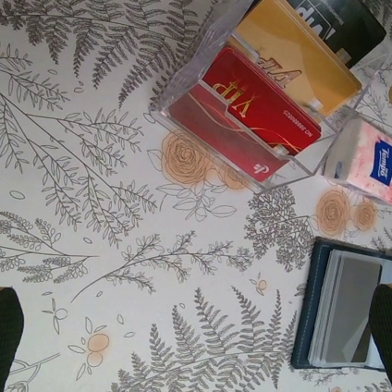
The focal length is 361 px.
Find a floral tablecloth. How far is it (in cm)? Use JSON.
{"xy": [28, 179], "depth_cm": 19.9}
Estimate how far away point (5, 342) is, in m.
0.087
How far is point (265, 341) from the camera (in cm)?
27.5
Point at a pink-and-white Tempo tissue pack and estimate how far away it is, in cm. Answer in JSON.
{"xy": [370, 164], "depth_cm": 28.6}
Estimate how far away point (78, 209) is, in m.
0.211
